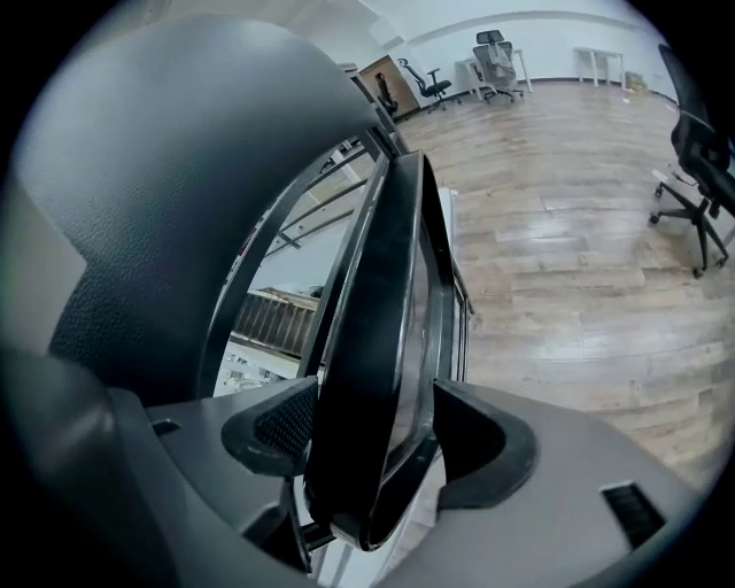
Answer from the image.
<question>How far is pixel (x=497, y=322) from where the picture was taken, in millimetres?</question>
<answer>That's 657mm.</answer>
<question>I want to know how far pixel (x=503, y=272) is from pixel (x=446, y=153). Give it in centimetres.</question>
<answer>I'd say 147.8cm.</answer>
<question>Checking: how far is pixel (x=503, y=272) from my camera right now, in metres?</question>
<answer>Close to 0.718m.</answer>
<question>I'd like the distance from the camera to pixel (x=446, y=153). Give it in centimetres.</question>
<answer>The depth is 138.1cm.</answer>
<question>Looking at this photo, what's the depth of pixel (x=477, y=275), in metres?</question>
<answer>Close to 0.793m.</answer>
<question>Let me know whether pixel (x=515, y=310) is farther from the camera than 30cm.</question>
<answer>yes</answer>
